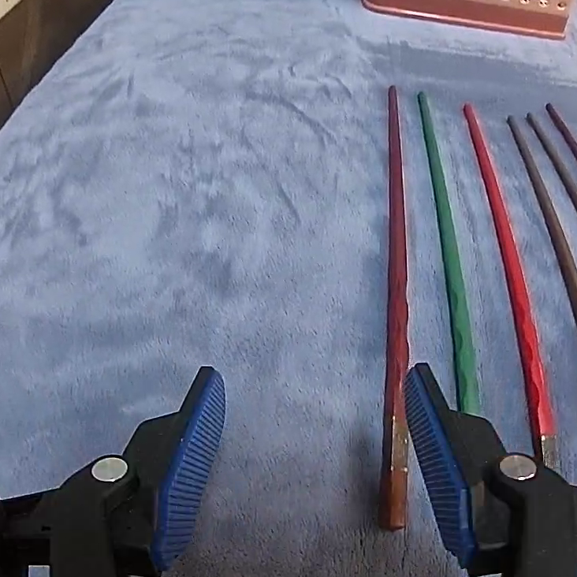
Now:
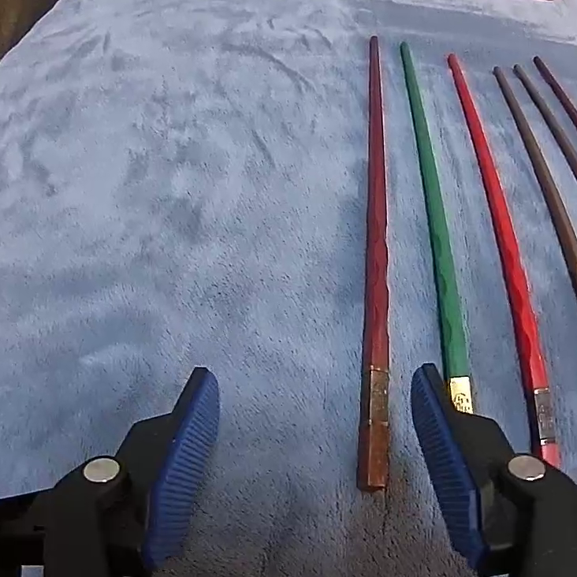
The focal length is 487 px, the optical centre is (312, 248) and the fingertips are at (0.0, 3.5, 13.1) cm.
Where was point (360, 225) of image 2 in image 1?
[382, 281]
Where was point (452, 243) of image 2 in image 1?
[467, 297]
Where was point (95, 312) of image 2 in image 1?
[132, 363]
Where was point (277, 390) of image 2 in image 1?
[306, 439]
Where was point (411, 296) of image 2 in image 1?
[429, 349]
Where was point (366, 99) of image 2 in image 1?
[386, 153]
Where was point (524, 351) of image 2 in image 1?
[533, 400]
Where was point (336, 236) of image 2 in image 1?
[359, 291]
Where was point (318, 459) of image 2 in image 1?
[343, 501]
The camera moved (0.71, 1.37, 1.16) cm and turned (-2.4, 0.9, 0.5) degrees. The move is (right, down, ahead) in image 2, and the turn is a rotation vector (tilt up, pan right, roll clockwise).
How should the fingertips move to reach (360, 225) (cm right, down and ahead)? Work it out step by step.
Match in image 1: (382, 281)
Lens distortion: small
With the camera's turn undone = (382, 281) rotated by (2.4, -0.9, -0.5) degrees = (374, 260)
Shift in y = 260 - 225 = 35 px
Pixels from centre = 260 - 248 = 12 px
Depth = (focal length × move down - pixels from centre × move ahead) / shift = (487 × 1.37 - 12 × 1.16) / 35 = (667.19 - 13.92) / 35 = 653.27 / 35 = 18.7 cm
Right of the camera = (x - centre x) × depth / focal length = (360 - 312) × 18.7 / 487 = 1.8 cm
Down from the camera = (y - centre y) × depth / focal length = (225 - 248) × 18.7 / 487 = -0.9 cm
From the fingertips = (right, down, depth) - fingertips = (1.8, -0.9, 18.7) - (0.0, 3.5, 13.1) = (1.8, -4.4, 5.6) cm
Between the fingers? no
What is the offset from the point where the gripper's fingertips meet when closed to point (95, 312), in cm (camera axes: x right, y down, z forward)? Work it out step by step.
Match in image 1: (132, 363)
Lens distortion: too large to triangulate
Estimated depth ≈ 16.0 cm
Right of the camera ≈ -7.7 cm
Down from the camera ≈ 2.3 cm
From the fingertips = (right, down, depth) - fingertips = (-7.7, 2.3, 16.0) - (0.0, 3.5, 13.1) = (-7.7, -1.2, 2.9) cm
Between the fingers? no
